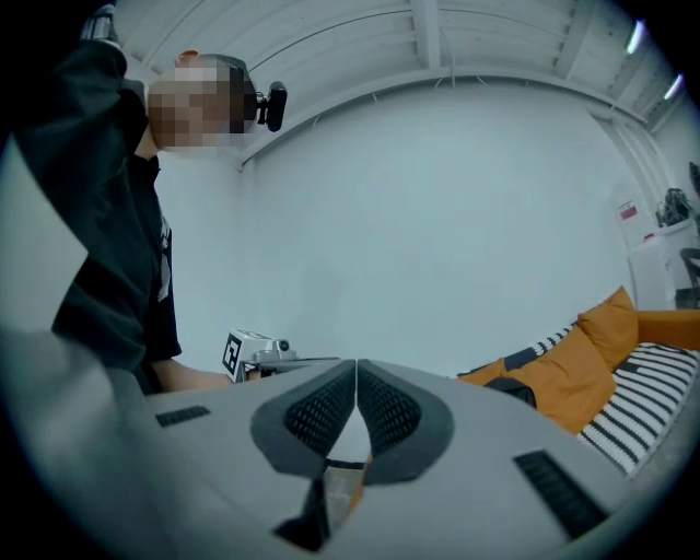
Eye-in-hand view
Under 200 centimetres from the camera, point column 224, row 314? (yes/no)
yes
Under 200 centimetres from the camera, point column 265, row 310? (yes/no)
yes
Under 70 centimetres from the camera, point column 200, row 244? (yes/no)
no
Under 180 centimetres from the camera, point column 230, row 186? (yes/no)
yes
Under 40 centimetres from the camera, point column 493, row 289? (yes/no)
no
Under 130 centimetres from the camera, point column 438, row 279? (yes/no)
yes
